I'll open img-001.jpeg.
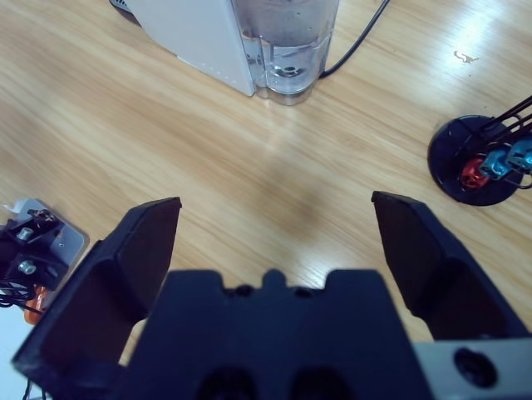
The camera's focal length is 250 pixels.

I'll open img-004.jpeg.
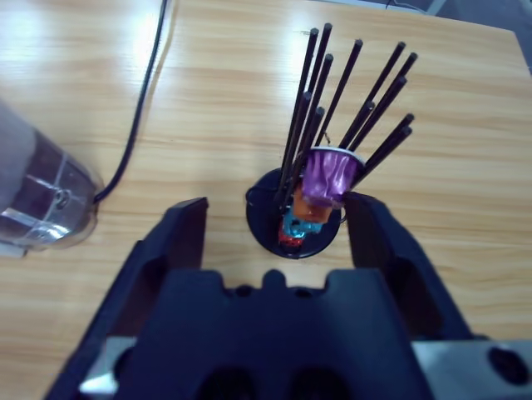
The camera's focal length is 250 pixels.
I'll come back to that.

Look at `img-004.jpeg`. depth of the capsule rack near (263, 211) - 279 mm.
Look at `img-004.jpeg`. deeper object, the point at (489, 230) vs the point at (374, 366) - The point at (489, 230).
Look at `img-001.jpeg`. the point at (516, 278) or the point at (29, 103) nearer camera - The point at (516, 278).
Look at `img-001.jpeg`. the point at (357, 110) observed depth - 317 mm.
